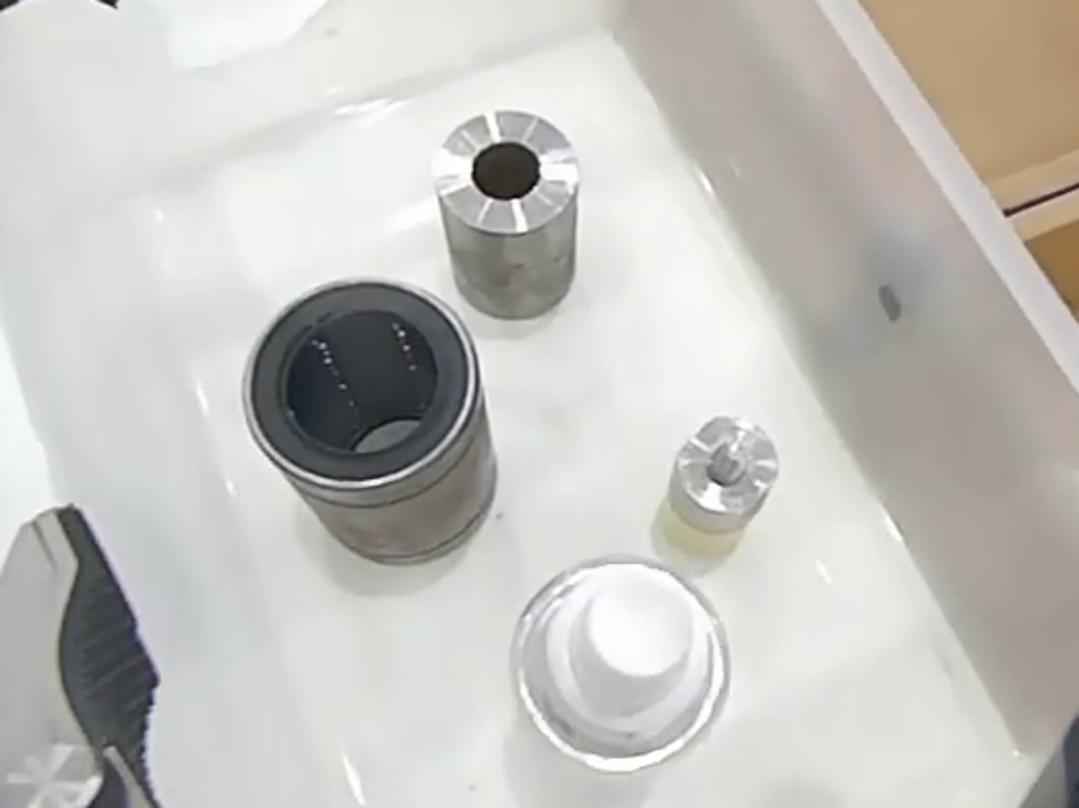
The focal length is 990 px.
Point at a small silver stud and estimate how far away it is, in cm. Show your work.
Position in the image: (722, 470)
Edge pixels: (669, 468), (756, 517)
Apparent size = √((756 − 669)² + (517 − 468)²) = 100 px
Physical size ≈ 2.4 cm
Distance from the camera = focal length × physical size / apparent size = 990 × 2.4 / 100 = 23.8 cm
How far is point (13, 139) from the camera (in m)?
0.239
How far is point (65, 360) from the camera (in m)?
0.206
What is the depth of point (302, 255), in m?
0.303
